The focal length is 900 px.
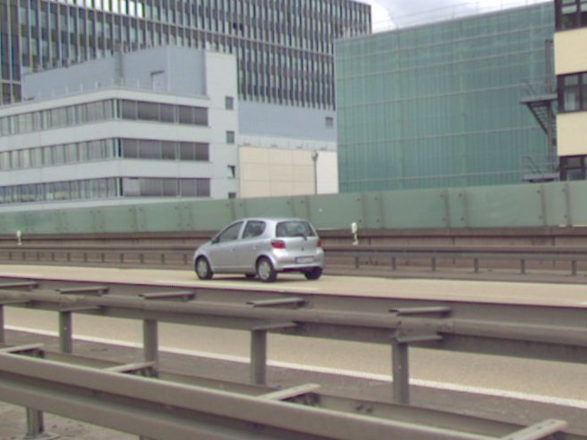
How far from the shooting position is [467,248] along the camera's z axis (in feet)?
68.1

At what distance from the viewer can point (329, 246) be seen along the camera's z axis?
19.5 metres

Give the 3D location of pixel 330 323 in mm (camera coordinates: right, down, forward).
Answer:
(273, 699, 6243)

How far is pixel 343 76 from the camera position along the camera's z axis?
218 feet

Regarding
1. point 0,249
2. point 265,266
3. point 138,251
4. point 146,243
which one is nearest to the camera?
point 265,266

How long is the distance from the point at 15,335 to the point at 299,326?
474cm

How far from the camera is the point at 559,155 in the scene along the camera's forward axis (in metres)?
46.2

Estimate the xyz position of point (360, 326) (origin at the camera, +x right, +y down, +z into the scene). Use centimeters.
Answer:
(47, 70, 610)

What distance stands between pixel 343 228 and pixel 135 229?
15315 millimetres

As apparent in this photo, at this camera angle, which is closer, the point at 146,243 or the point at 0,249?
the point at 146,243

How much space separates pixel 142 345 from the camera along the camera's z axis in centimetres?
911

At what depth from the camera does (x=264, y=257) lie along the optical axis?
20473 millimetres

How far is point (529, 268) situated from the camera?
2096 cm

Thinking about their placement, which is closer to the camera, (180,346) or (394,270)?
(180,346)

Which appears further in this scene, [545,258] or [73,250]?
[73,250]

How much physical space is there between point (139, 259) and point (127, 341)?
2236 centimetres

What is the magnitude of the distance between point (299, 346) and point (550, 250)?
11.6 m

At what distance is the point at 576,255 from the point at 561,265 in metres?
1.79

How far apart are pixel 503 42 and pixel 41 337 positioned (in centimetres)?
5165

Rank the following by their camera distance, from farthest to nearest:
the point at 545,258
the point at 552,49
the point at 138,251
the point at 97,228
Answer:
1. the point at 552,49
2. the point at 97,228
3. the point at 138,251
4. the point at 545,258

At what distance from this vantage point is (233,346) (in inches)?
361

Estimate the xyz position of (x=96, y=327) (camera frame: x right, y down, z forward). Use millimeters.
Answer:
(-2420, 1305, 11569)

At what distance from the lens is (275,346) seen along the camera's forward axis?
9.01 meters
